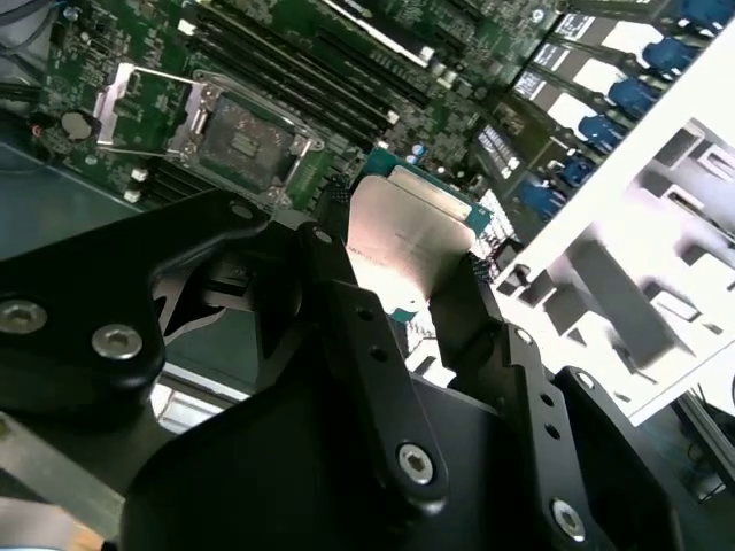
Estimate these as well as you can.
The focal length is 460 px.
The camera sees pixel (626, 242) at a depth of 40.1 centimetres.
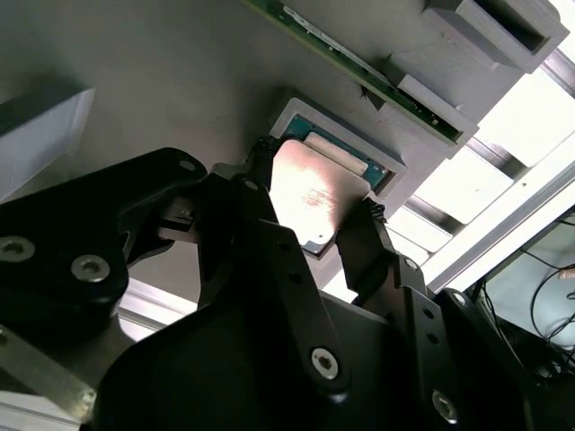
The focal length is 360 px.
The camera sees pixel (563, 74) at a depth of 14.5 centimetres.
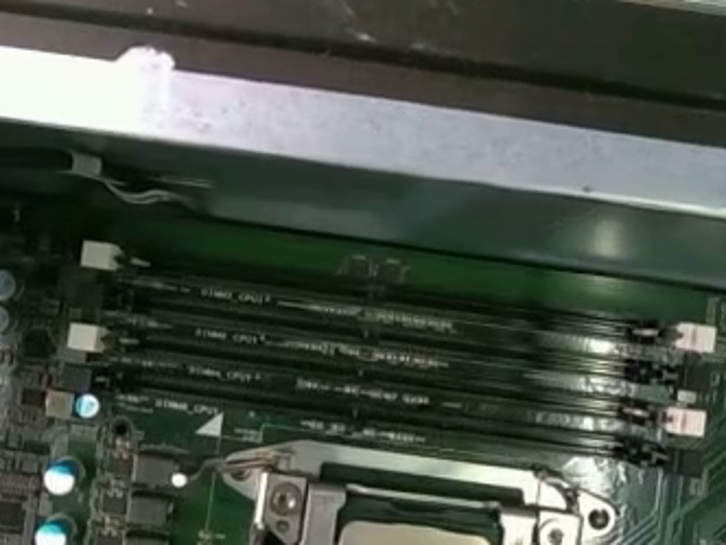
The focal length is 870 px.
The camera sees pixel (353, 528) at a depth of 21.7 centimetres.
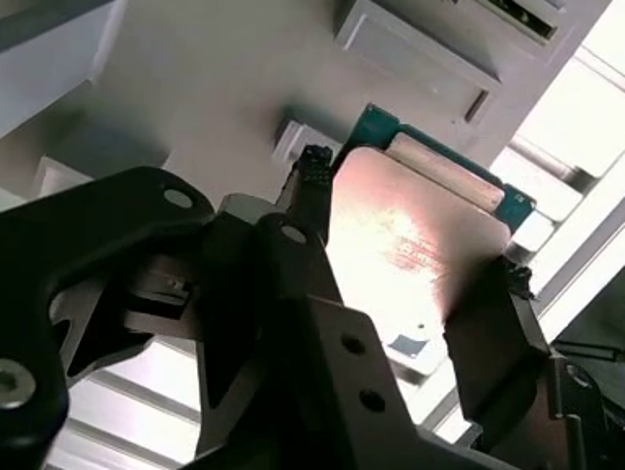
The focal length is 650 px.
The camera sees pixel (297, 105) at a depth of 24.1 centimetres.
